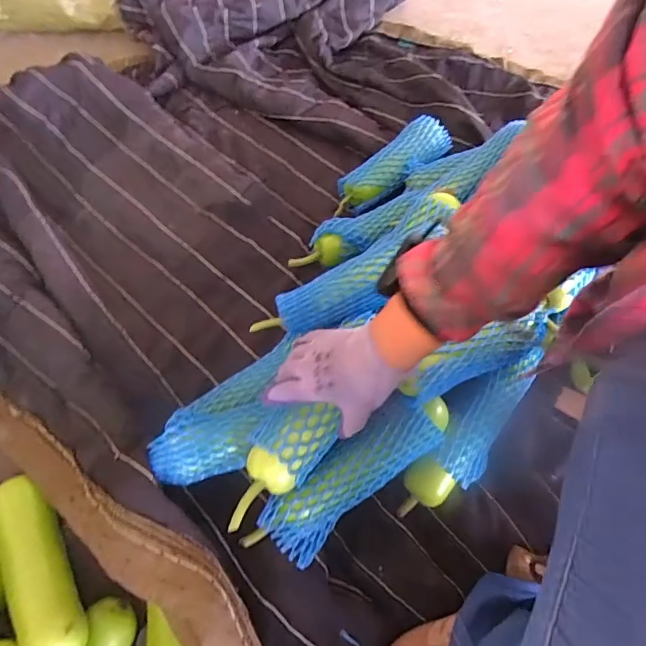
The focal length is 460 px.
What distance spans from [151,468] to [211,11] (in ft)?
3.238

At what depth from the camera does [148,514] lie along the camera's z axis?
0.484 metres

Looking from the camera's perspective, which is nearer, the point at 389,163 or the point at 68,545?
the point at 68,545

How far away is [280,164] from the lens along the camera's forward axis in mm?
912

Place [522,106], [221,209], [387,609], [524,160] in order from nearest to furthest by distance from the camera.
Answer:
[524,160], [387,609], [221,209], [522,106]

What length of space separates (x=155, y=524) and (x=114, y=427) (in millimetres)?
152

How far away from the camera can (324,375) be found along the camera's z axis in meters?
0.455

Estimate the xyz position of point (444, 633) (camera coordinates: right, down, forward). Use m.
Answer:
(0.131, 0.334, 0.494)

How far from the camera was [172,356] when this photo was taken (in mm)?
713

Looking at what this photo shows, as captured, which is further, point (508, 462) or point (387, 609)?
point (508, 462)

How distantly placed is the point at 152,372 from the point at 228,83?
2.163ft

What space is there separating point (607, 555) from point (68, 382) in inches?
24.38

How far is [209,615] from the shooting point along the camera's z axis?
17.25 inches

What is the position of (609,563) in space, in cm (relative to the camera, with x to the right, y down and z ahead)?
(13.4, 11.3, 21.5)

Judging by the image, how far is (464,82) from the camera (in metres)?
0.970

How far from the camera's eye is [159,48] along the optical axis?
1005 millimetres

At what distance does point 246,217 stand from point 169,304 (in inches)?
7.91

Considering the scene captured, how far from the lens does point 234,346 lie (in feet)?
2.367

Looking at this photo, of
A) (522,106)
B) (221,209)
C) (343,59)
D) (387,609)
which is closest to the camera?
(387,609)

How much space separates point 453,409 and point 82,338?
1.735 feet

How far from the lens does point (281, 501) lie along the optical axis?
51.5cm

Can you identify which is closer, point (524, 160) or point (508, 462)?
point (524, 160)

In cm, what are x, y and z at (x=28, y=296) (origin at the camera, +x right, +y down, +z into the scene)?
(-46.1, -4.2, 71.8)
